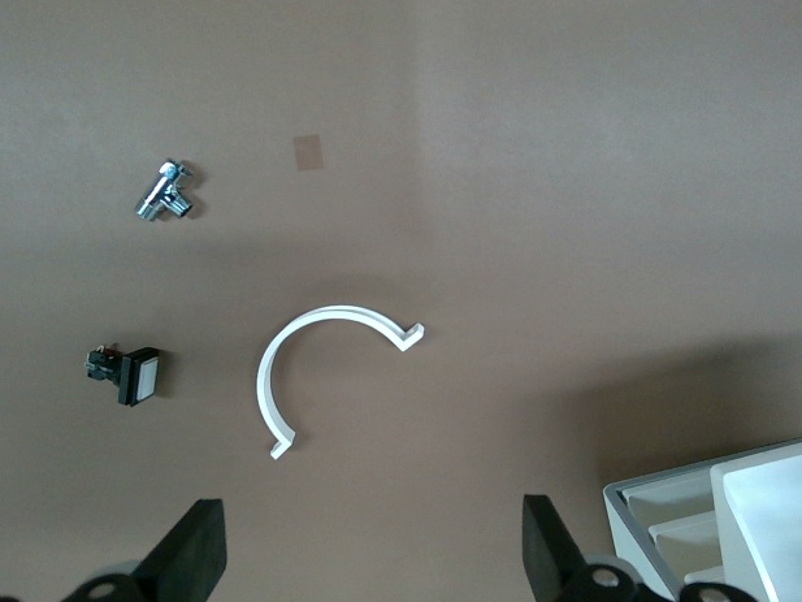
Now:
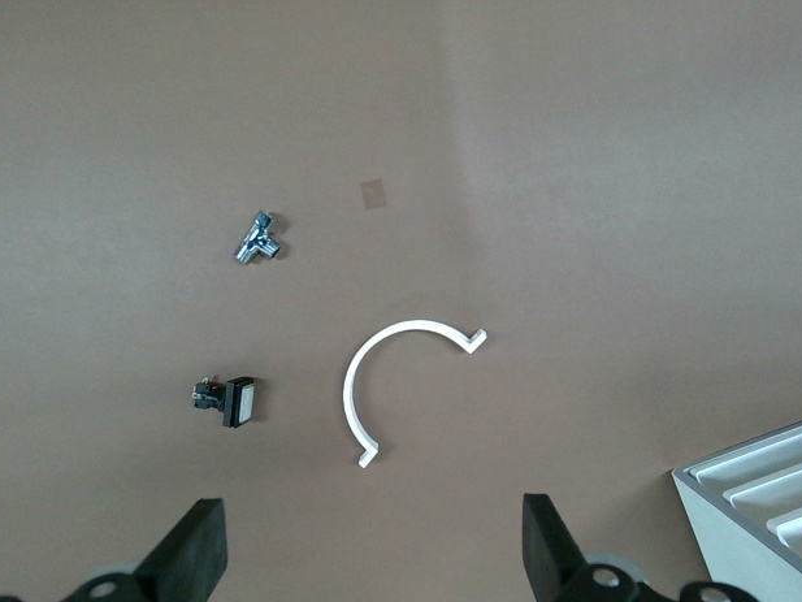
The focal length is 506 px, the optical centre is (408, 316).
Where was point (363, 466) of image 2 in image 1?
[275, 456]
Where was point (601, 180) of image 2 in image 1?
[578, 167]
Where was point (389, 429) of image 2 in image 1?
[308, 418]
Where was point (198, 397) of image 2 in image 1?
[91, 367]
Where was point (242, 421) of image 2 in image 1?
[140, 399]
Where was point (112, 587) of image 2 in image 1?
on the gripper
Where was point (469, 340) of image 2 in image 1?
[405, 334]
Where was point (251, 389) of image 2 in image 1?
[154, 363]
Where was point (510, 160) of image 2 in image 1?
[475, 130]
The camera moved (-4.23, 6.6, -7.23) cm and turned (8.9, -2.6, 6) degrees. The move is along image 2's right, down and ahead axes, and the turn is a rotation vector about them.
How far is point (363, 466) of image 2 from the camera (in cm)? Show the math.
Same point in image 1: (275, 456)
Lens distortion: small
With the camera's turn undone = (275, 456) rotated by (-8.9, 2.6, -6) degrees = (312, 556)
Parallax in y = 556 − 466 = 90 px
Pixels from centre = 556 − 316 = 240 px
Depth = (focal length × move down − pixels from centre × move ahead) ÷ parallax = (506 × 6.6 − 240 × (-7.23)) ÷ 90 = (3339.6 − (-1735.2)) ÷ 90 = 5074.8 ÷ 90 = 56.4 cm
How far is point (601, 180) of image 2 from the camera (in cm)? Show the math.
Same point in image 1: (578, 167)
Lens distortion: small
With the camera's turn undone = (578, 167) rotated by (-8.9, 2.6, -6) degrees = (585, 230)
Parallax in y = 230 − 180 = 50 px
Pixels from centre = 230 − 316 = -86 px
Depth = (focal length × move down − pixels from centre × move ahead) ÷ parallax = (506 × 6.6 − (-86) × (-7.23)) ÷ 50 = (3339.6 − 621.78) ÷ 50 = 2717.82 ÷ 50 = 54.4 cm
